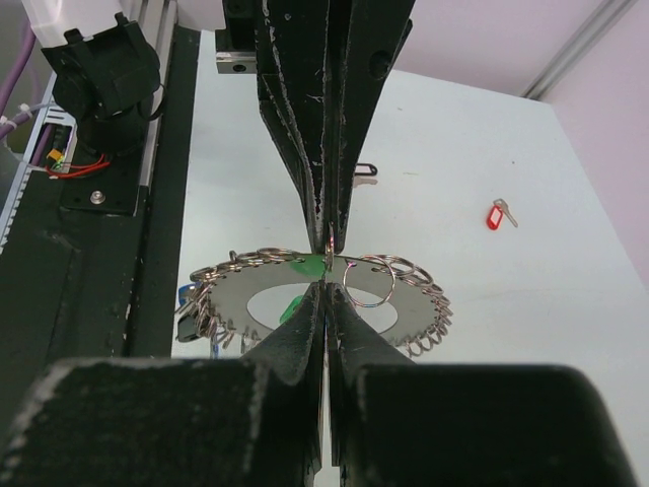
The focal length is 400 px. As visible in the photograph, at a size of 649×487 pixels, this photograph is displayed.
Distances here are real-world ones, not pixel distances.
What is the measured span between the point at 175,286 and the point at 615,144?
2.458ft

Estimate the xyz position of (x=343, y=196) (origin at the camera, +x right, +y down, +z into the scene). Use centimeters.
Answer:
(0.6, -2.0, 16.3)

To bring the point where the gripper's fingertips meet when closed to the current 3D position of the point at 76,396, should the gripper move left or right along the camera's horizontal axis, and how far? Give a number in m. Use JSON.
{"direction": "left", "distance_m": 0.020}

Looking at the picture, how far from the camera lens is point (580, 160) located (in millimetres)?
748

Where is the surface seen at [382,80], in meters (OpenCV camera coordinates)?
(0.019, -0.058, 0.140)

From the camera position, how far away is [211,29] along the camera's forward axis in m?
0.666

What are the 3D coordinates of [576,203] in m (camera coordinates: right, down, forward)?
(0.431, -0.074, 0.684)

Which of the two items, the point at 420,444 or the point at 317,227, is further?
the point at 317,227

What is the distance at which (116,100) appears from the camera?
1.210ft

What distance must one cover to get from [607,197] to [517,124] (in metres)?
0.206

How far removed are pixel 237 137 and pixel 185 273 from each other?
0.211 m

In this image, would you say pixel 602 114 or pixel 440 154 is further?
pixel 602 114

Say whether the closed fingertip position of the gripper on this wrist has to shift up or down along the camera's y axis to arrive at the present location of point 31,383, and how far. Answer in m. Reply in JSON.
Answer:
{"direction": "down", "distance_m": 0.097}

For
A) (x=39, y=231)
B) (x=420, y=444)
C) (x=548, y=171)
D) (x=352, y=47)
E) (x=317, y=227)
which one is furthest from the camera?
(x=548, y=171)

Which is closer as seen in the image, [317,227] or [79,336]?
[317,227]

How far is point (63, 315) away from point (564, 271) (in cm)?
64.1

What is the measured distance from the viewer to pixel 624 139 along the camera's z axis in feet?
2.205

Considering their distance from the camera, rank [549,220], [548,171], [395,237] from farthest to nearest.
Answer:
[548,171], [549,220], [395,237]

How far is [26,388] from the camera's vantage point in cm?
32.5

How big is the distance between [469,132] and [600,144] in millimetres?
250

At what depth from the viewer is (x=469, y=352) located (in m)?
0.473

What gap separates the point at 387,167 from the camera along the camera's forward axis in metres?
0.587

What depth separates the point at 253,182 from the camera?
0.502 meters

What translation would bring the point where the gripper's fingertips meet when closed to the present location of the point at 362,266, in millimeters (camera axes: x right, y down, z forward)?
(17, -7, 42)

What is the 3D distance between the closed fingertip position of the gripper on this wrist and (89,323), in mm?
312

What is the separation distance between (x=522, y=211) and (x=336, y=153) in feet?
1.861

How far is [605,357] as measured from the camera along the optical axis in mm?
531
